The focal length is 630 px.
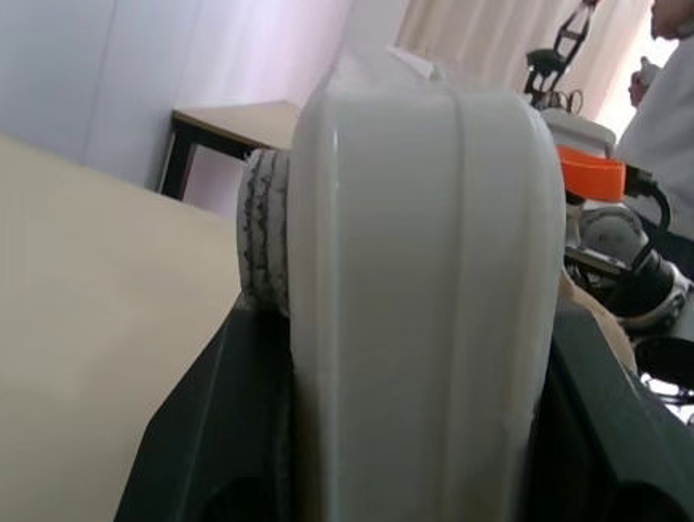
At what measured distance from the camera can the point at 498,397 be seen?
65 mm

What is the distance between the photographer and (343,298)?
6.3 cm

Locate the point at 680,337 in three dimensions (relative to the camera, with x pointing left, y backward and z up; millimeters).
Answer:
(-234, -440, -53)

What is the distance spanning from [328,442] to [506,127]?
0.037 metres

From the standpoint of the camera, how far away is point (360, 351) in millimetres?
63

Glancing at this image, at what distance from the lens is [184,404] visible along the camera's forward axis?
6.4 cm

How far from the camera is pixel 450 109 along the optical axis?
6.6 cm

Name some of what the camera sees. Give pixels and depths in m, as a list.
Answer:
- box (419, 343): 0.063 m

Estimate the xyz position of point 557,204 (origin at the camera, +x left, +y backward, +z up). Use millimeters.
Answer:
(-21, -64, 6)

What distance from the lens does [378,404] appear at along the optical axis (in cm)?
6.4

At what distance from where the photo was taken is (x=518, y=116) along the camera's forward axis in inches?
2.60

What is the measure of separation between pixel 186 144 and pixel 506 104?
123.8 cm

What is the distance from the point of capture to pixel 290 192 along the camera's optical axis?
6.8cm

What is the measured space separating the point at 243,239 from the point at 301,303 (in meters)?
0.014

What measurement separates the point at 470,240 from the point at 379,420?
2.0 centimetres
